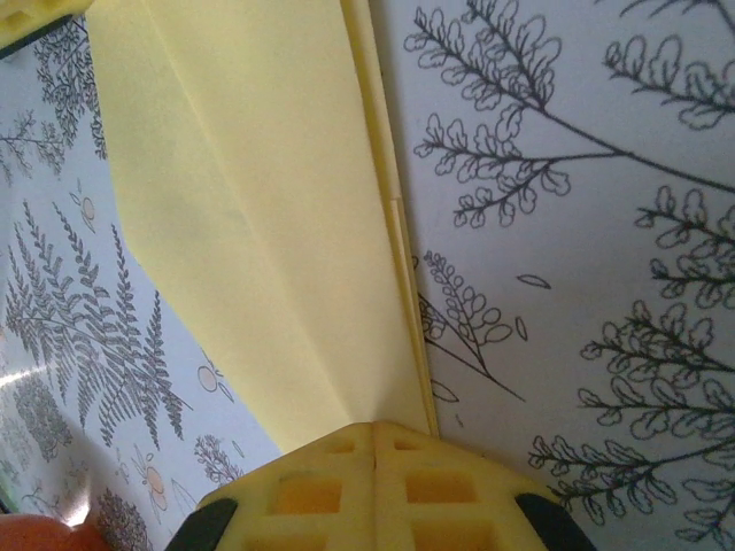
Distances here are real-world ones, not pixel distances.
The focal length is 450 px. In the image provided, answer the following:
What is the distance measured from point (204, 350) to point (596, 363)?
99 mm

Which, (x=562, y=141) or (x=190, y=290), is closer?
(x=562, y=141)

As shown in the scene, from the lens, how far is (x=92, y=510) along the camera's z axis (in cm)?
21.4

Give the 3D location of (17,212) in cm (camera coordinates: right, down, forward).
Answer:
(-15.0, -2.6, 18.8)

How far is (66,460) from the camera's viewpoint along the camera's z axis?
0.222 metres

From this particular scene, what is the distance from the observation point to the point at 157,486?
0.164m

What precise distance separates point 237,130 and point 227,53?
0.59 inches

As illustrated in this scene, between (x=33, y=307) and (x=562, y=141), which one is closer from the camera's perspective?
(x=562, y=141)

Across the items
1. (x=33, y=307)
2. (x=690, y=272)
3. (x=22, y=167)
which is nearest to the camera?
(x=690, y=272)

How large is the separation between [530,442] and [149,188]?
0.111m

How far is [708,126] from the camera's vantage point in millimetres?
52

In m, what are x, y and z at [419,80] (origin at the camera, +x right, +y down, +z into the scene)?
(0.008, -0.031, 0.072)

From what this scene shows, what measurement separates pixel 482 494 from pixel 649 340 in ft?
0.104

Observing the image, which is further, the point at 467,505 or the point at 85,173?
the point at 85,173

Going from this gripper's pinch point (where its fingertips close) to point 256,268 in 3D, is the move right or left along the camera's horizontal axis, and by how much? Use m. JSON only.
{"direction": "left", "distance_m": 0.027}

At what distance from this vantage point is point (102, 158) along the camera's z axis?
5.38 inches

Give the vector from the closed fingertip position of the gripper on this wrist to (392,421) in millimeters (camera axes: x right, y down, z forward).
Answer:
(3, -7, -5)

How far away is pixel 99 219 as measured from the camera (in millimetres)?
146

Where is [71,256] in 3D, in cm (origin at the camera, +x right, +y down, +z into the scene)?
(-11.1, -0.7, 16.5)

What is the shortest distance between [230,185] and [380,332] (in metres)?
0.048

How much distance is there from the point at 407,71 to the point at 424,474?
65 mm

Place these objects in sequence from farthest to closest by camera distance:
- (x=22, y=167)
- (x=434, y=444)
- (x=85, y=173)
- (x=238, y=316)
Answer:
(x=22, y=167) > (x=85, y=173) > (x=238, y=316) > (x=434, y=444)

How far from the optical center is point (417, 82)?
2.84 inches

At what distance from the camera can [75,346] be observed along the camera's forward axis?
0.599ft

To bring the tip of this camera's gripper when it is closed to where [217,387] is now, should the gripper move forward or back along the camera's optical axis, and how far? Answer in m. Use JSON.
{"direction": "forward", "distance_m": 0.033}

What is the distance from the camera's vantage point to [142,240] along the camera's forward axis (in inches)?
5.13

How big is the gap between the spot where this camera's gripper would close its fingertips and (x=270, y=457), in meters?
0.040
